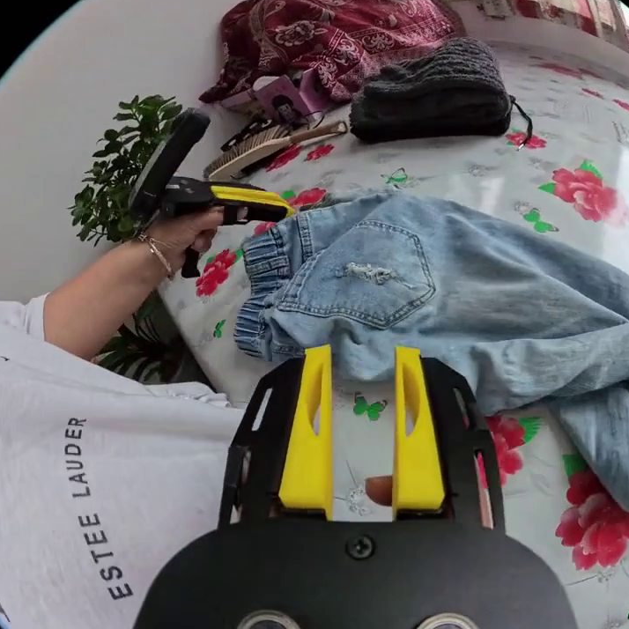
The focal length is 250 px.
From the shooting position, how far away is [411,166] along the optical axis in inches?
16.55

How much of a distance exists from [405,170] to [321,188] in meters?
0.186

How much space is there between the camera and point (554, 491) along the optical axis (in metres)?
0.117

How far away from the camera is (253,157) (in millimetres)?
761

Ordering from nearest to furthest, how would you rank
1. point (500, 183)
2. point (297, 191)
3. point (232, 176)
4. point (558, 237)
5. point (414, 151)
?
point (558, 237) → point (500, 183) → point (414, 151) → point (297, 191) → point (232, 176)

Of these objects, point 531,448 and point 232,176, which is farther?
point 232,176

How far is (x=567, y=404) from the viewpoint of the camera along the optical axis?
149mm

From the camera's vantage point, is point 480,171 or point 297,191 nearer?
point 480,171

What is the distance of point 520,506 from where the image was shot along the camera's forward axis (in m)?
0.129

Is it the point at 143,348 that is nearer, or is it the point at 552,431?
the point at 552,431

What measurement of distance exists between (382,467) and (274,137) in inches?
36.59

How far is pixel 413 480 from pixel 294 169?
0.748 metres

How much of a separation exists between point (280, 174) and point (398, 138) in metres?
0.340

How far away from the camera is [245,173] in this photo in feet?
2.719

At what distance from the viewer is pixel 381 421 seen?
24.7cm

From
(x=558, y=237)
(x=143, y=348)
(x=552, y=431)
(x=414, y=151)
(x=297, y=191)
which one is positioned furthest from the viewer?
(x=143, y=348)

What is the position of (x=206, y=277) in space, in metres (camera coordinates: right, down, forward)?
(-0.275, -0.100, 0.608)

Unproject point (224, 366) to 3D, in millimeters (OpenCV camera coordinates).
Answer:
(-164, 87, 425)

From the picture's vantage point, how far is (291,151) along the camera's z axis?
72.9cm

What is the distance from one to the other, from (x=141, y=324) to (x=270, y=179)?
78.4 centimetres

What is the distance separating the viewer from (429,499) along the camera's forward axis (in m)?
0.048

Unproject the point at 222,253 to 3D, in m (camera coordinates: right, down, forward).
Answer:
(-0.238, -0.161, 0.619)
